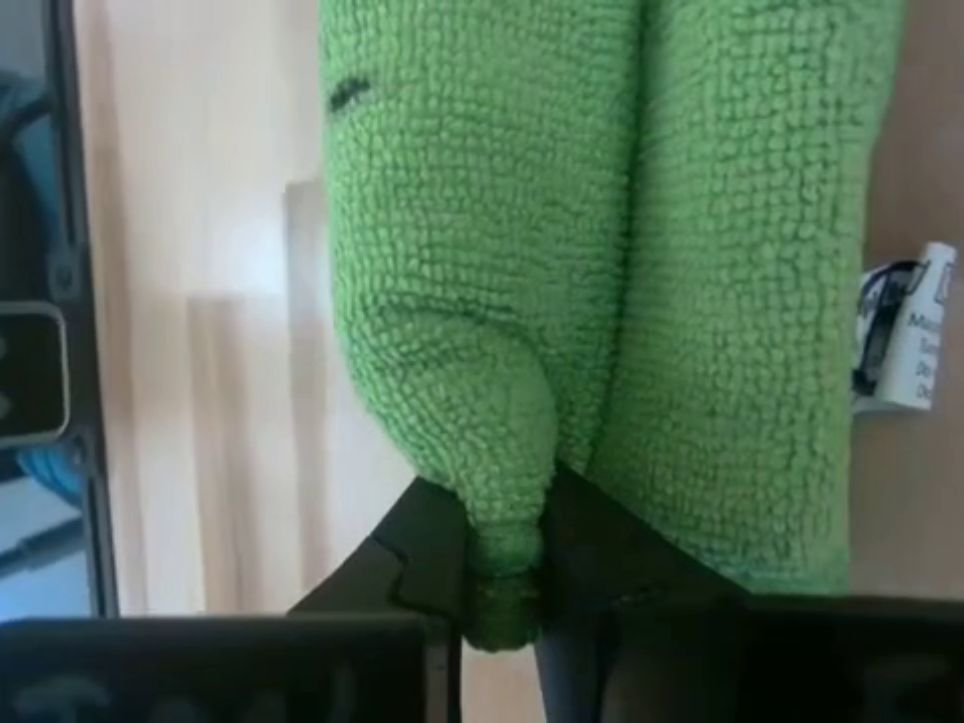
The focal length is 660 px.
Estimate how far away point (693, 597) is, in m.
0.061
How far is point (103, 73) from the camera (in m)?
0.198
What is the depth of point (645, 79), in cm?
9.1
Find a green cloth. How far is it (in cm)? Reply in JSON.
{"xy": [599, 151], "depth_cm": 9.2}
